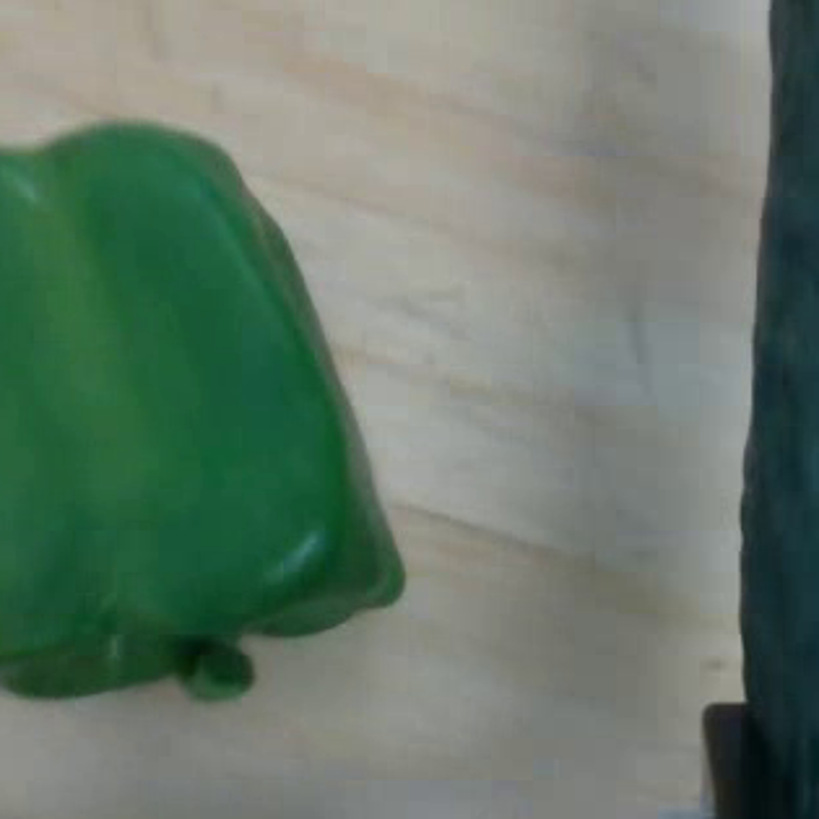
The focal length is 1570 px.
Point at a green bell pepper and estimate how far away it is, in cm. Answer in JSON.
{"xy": [144, 458], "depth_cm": 21.7}
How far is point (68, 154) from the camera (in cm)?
22.7
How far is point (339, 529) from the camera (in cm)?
22.4
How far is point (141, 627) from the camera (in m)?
0.22
